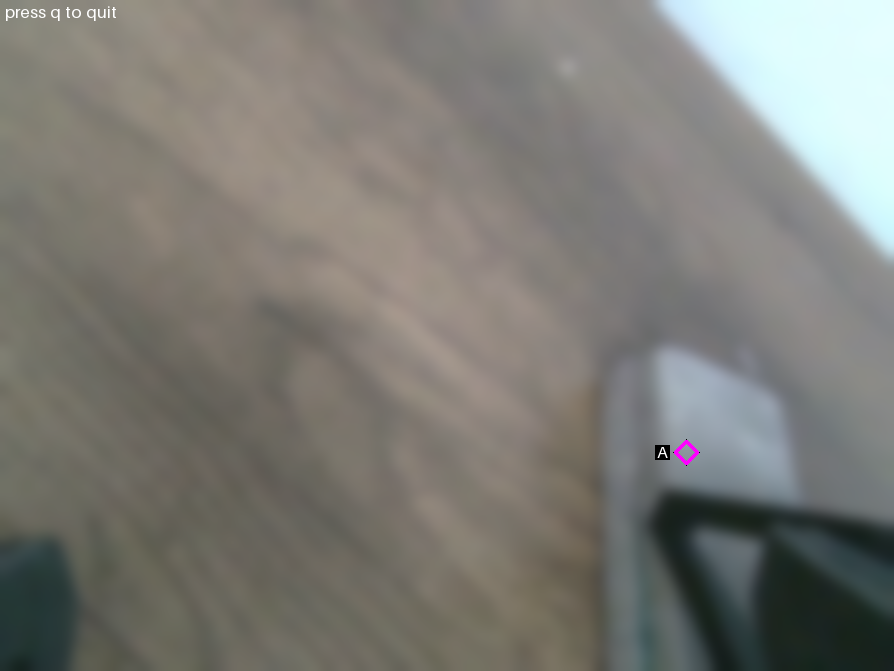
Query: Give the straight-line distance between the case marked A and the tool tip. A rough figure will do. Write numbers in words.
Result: seven inches
